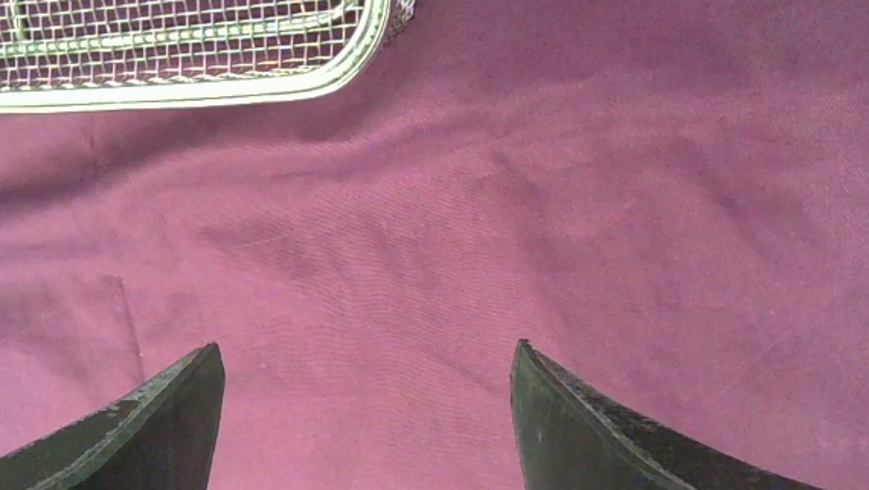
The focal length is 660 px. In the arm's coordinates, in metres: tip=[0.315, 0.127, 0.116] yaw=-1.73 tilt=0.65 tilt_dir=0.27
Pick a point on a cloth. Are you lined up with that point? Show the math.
Cloth: pixel (654, 167)
Spot straight below the gripper: (450, 250)
Error right in the image ~ 0.067 m
Error up in the image ~ 0.033 m
Image right, in the arm's axes = (cos(yaw), sin(yaw)) = (cos(-1.73), sin(-1.73)) = (-0.159, -0.987)
Image up, in the arm's axes = (-sin(yaw), cos(yaw)) = (0.987, -0.159)
Move = error right * image right + error up * image up = 0.067 * (-0.159, -0.987) + 0.033 * (0.987, -0.159) = (0.022, -0.071) m
New position = tip + move = (0.315, 0.127) + (0.022, -0.071) = (0.337, 0.056) m
Distance to move = sqrt(0.022**2 + (-0.071)**2) = 0.074 m
Lined up (within 0.02 m)? 0.074 >= 0.02, so no
